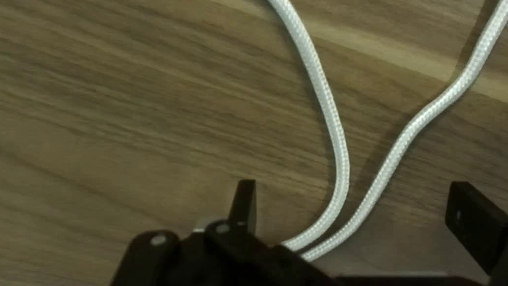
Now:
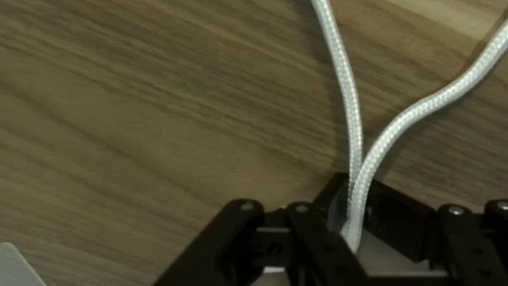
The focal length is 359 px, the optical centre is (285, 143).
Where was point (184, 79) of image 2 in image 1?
[149, 118]
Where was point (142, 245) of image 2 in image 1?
hidden
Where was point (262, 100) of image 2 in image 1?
[223, 133]
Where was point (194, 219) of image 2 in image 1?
hidden
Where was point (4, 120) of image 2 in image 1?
out of view
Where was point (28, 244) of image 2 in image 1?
out of view
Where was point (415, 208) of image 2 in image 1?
on the gripper
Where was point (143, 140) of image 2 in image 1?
[113, 177]
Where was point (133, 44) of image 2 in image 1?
[97, 90]
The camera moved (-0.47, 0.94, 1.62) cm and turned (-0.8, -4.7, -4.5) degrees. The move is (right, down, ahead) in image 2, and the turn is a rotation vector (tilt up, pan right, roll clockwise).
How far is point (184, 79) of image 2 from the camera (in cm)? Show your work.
Same point in image 1: (149, 118)
Lens distortion: small
Corrected for the turn = (149, 118) rotated by (0.8, 4.7, 4.5) degrees = (184, 105)
Parallax in y = 105 - 79 = 26 px
Pixels from centre = 105 - 143 = -38 px
Depth = (focal length × move down - pixels from centre × move ahead) / parallax = (359 × 0.94 - (-38) × 1.62) / 26 = (337.46 - (-61.56)) / 26 = 399.02 / 26 = 15.3 cm
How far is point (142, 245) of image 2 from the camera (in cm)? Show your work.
Same point in image 1: hidden, so can't triangulate
Estimated depth ≈ 18.4 cm
